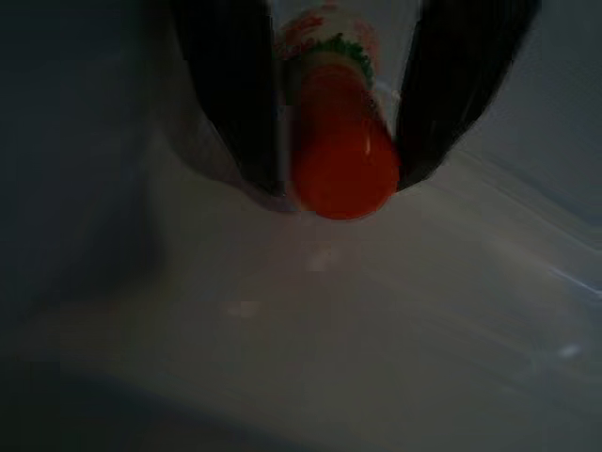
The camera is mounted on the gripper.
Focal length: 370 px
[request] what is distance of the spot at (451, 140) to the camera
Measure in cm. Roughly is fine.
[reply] 8
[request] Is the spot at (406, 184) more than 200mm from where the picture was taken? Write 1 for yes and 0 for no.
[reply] 0
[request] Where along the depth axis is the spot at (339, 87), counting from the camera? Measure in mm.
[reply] 93
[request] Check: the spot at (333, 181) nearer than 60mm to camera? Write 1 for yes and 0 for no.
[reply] 0
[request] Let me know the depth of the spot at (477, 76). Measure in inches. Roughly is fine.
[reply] 3
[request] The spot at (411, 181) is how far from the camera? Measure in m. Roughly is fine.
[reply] 0.09
